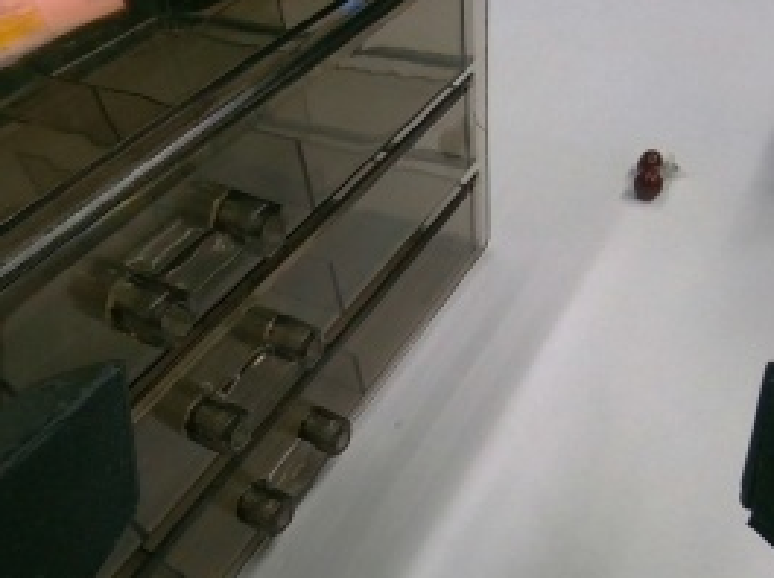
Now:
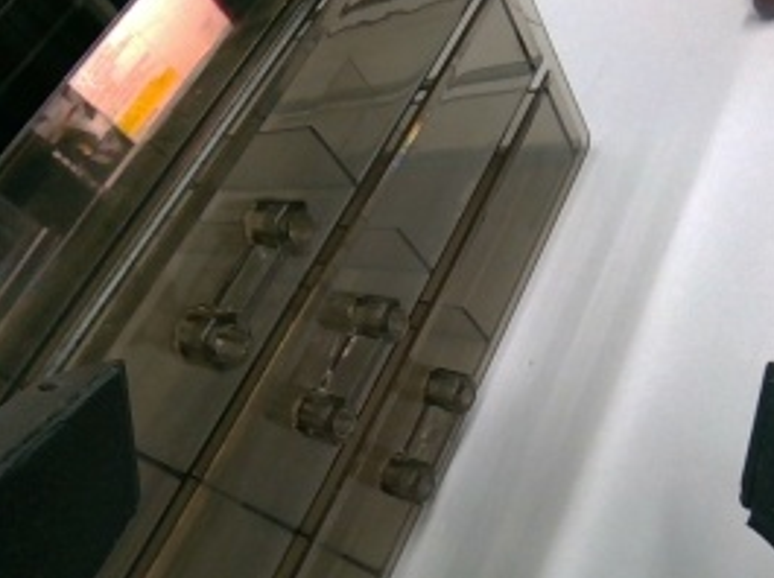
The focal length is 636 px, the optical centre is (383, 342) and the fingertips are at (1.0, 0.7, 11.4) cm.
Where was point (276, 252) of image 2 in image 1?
[241, 245]
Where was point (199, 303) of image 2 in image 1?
[141, 270]
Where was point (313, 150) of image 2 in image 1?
[292, 164]
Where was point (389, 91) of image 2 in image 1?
[358, 142]
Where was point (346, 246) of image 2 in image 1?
[284, 264]
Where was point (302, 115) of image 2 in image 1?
[290, 128]
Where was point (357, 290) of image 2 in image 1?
[278, 309]
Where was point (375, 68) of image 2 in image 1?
[356, 115]
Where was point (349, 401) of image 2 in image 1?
[251, 414]
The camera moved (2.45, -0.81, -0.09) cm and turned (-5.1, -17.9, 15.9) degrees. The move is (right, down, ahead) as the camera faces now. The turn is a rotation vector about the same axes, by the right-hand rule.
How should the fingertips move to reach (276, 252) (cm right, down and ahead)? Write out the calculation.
Same point in image 1: (241, 245)
Lens distortion: small
With the camera's turn undone = (241, 245) rotated by (5.1, 17.9, -15.9) degrees = (410, 205)
Parallax in x = 410 − 276 = 134 px
Pixels from centre = 410 − 383 = 27 px
Depth = (focal length × move right − pixels from centre × move ahead) ÷ parallax = (636 × 2.45 − 27 × (-0.09)) ÷ 134 = (1558.2 − (-2.43)) ÷ 134 = 1560.63 ÷ 134 = 11.6 cm
Right of the camera = (x − centre x) × depth ÷ focal length = (276 − 383) × 11.6 ÷ 636 = -2.0 cm
Down from the camera = (y − centre y) × depth ÷ focal length = (252 − 342) × 11.6 ÷ 636 = -1.6 cm
From the fingertips = (right, down, depth) − fingertips = (-2.0, -1.6, 11.6) − (1.0, 0.7, 11.4) = (-3.0, -2.3, 0.2) cm
Between the fingers? no
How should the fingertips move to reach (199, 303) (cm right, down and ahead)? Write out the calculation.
Same point in image 1: (141, 270)
Lens distortion: small
With the camera's turn undone = (141, 270) rotated by (5.1, 17.9, -15.9) degrees = (330, 258)
Parallax in x = 330 − 199 = 131 px
Pixels from centre = 330 − 383 = -53 px
Depth = (focal length × move right − pixels from centre × move ahead) ÷ parallax = (636 × 2.45 − (-53) × (-0.09)) ÷ 131 = (1558.2 − 4.77) ÷ 131 = 1553.43 ÷ 131 = 11.9 cm
Right of the camera = (x − centre x) × depth ÷ focal length = (199 − 383) × 11.9 ÷ 636 = -3.4 cm
Down from the camera = (y − centre y) × depth ÷ focal length = (303 − 342) × 11.9 ÷ 636 = -0.7 cm
From the fingertips = (right, down, depth) − fingertips = (-3.4, -0.7, 11.9) − (1.0, 0.7, 11.4) = (-4.4, -1.4, 0.5) cm
Between the fingers? maybe
